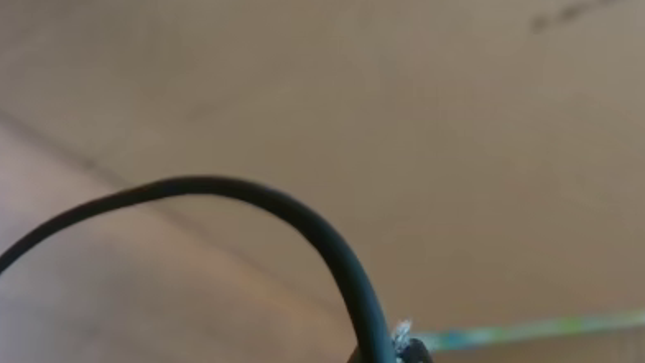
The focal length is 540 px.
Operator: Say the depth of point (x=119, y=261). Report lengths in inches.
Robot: Looks like 26in.
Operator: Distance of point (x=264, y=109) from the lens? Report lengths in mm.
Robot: 539mm or so.
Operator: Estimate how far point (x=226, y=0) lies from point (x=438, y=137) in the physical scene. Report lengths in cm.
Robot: I get 24cm.
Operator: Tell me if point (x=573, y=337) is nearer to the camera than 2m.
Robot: yes
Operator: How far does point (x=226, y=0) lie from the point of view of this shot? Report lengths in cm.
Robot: About 44cm from the camera.
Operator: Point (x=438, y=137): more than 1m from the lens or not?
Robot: no
